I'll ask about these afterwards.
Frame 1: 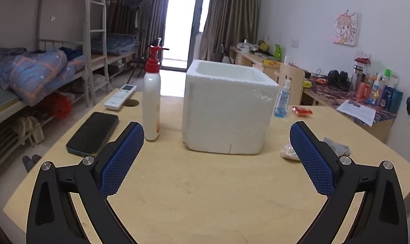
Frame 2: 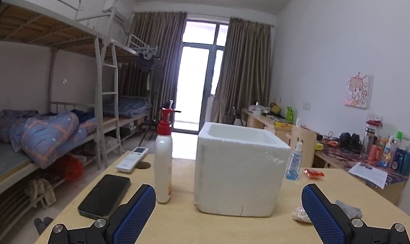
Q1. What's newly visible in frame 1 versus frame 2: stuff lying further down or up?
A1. down

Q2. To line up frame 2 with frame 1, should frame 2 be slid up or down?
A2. up

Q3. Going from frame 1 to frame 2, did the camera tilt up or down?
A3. up

